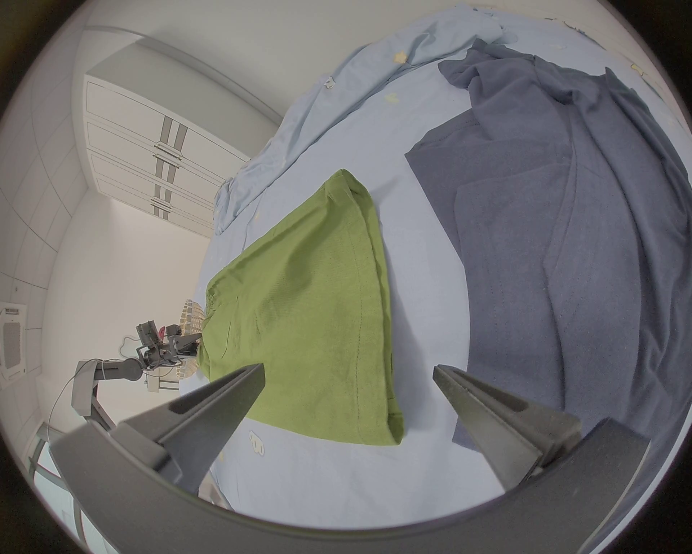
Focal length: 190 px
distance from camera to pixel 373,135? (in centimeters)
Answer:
about 24.8 centimeters
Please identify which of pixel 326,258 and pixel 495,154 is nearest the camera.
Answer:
pixel 495,154
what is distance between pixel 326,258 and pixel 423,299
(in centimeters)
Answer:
about 11.4 centimeters
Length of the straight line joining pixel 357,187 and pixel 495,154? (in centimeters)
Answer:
about 13.7 centimeters
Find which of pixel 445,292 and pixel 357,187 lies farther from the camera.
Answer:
pixel 357,187
